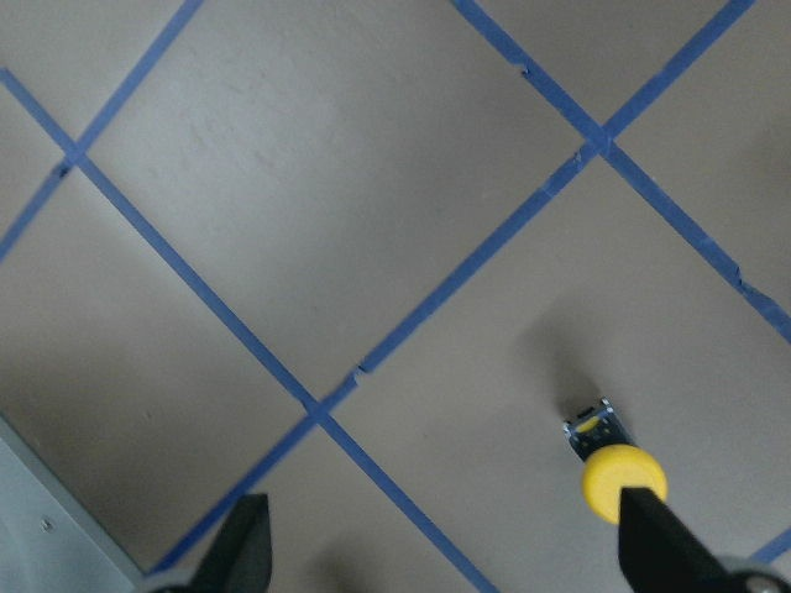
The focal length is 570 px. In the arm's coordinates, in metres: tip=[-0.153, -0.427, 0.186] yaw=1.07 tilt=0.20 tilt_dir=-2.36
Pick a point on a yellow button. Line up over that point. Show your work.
Yellow button: at (616, 466)
Spot straight below the gripper: (480, 371)
Offset right in the picture ≈ 0.069 m
Offset up in the picture ≈ -0.035 m
Picture right, in the arm's axes = (cos(yaw), sin(yaw)) = (cos(1.07), sin(1.07)) = (0.480, 0.877)
Picture up, in the arm's axes = (-sin(yaw), cos(yaw)) = (-0.877, 0.480)
Move = offset right * picture right + offset up * picture up = 0.069 * (0.480, 0.877) + (-0.035) * (-0.877, 0.480) = (0.064, 0.044) m
Goal = tip + move = (-0.153, -0.427) + (0.064, 0.044) = (-0.089, -0.383) m
Distance to move = sqrt(0.064^2 + 0.044^2) = 0.078 m
Lined up before moving (within 0.02 m)? 0.078 >= 0.02, so no
